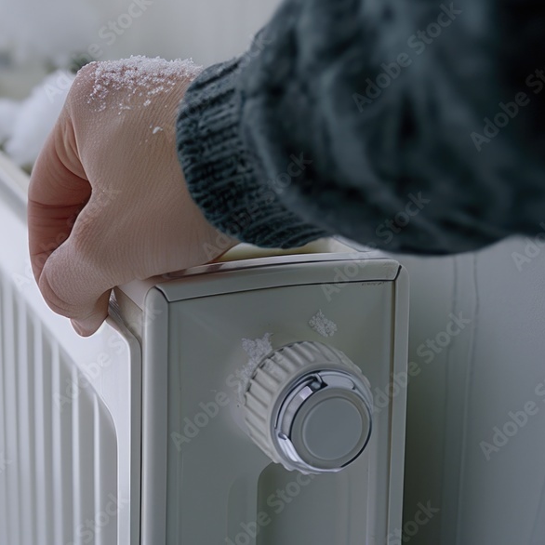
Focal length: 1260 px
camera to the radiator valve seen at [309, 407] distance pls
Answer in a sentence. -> The radiator valve seen at [309, 407] has a depth from the camera of 38.0 centimeters.
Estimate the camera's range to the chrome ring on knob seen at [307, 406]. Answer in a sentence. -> Looking through the camera, the chrome ring on knob seen at [307, 406] is about 38.0 centimeters away.
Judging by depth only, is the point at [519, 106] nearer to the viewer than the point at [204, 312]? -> yes
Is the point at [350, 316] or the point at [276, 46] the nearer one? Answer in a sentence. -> Comparing the point at [350, 316] and the point at [276, 46], the smaller distance from the camera belongs to the point at [276, 46].
